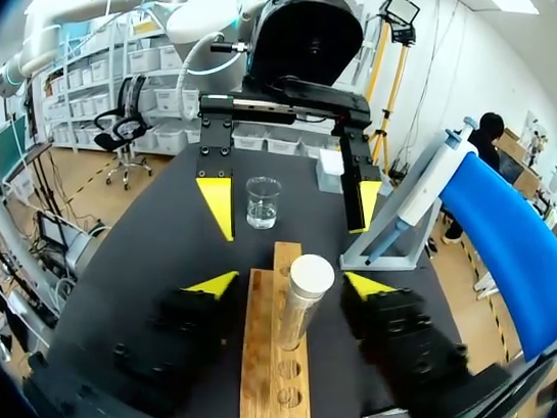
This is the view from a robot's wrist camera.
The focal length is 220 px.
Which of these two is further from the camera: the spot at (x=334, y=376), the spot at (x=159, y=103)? The spot at (x=159, y=103).
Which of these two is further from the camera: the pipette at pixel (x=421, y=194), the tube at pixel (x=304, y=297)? The pipette.
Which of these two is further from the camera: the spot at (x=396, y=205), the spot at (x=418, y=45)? The spot at (x=418, y=45).
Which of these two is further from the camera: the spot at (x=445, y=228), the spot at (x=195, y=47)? The spot at (x=445, y=228).
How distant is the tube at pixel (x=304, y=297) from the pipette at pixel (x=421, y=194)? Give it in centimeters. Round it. Roughly 18cm.
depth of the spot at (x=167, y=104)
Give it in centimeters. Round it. Roughly 166cm.
